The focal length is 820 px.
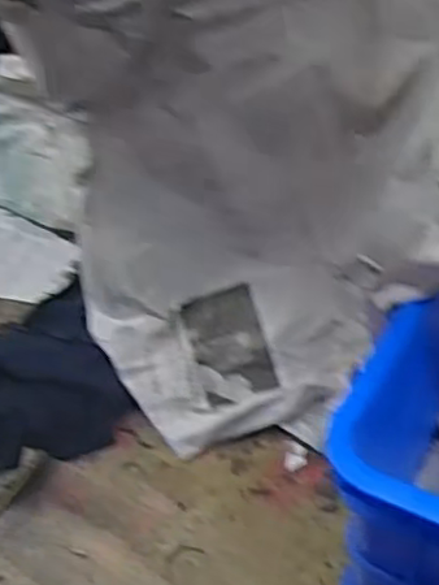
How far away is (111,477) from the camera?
1.997ft

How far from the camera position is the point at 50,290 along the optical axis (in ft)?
2.414

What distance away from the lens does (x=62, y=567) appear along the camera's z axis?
1.863 feet

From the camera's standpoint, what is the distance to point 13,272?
0.768 m

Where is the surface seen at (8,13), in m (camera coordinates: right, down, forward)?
(-0.132, -0.172, 0.568)

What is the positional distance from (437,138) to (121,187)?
242 millimetres

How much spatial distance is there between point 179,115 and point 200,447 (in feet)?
0.778

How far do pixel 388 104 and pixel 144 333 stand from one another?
0.244 m

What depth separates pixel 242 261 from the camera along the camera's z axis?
65.0 cm

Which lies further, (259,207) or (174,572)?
(259,207)

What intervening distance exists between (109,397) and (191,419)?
6.8cm

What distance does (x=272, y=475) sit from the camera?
1.952ft

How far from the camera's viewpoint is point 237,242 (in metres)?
0.646

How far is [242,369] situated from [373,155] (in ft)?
0.609

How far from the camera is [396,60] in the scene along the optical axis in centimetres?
57.2

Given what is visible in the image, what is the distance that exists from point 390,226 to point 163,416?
22.0 centimetres

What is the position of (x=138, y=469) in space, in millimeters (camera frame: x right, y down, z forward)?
(-61, 134, 612)

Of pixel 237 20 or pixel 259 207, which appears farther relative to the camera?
pixel 259 207

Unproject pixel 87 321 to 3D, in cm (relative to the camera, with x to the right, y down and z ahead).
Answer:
(-10.1, 2.4, 64.5)

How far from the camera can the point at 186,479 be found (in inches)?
23.76
